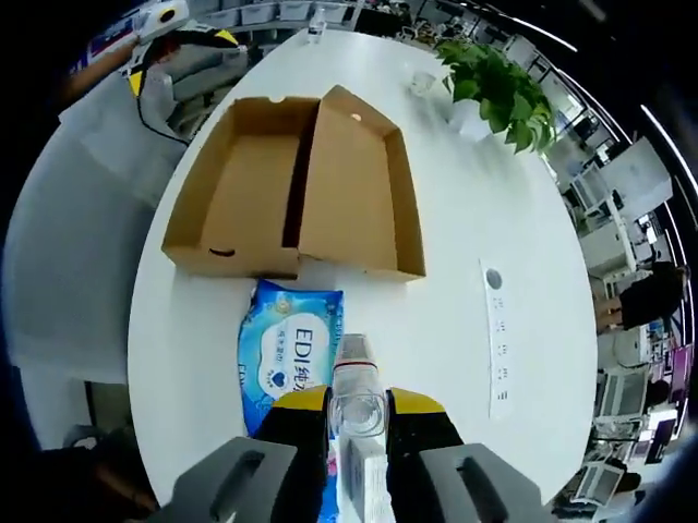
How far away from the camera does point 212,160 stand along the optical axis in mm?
255

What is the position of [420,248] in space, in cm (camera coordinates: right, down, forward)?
(8.1, -4.1, 29.2)

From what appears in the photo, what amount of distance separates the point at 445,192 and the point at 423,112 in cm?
31.2

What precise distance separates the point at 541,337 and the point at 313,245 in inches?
19.24

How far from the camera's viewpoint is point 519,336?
0.354m

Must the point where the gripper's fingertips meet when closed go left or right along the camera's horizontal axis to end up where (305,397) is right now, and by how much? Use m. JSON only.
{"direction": "left", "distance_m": 0.034}

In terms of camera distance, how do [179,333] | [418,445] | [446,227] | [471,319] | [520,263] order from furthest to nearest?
[520,263], [446,227], [471,319], [179,333], [418,445]

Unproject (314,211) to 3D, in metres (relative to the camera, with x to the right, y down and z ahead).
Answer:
(-0.045, -0.071, 0.229)

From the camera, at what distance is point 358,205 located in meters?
0.285

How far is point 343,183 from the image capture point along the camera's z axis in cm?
27.3

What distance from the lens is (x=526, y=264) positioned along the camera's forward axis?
414mm

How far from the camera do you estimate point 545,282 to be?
1.378 ft

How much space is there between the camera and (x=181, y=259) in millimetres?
200

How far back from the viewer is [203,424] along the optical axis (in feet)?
0.664

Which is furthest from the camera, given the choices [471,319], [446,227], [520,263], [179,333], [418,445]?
[520,263]

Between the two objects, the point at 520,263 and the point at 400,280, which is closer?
the point at 400,280

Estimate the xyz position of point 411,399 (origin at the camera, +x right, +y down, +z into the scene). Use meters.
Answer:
(0.024, 0.053, 0.092)

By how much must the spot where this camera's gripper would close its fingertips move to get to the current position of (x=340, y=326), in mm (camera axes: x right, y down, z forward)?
(-30, -6, 117)

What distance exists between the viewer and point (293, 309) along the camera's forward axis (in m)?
0.244

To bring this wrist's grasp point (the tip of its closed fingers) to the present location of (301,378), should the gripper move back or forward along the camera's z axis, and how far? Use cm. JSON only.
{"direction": "forward", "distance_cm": 9.5}

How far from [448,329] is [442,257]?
0.115 metres

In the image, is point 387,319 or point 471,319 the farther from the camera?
point 471,319

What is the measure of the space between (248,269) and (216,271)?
46 mm

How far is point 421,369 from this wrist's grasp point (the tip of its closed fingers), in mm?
194

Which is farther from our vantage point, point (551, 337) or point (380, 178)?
point (551, 337)

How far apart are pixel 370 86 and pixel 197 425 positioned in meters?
0.843

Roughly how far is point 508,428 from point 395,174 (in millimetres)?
504
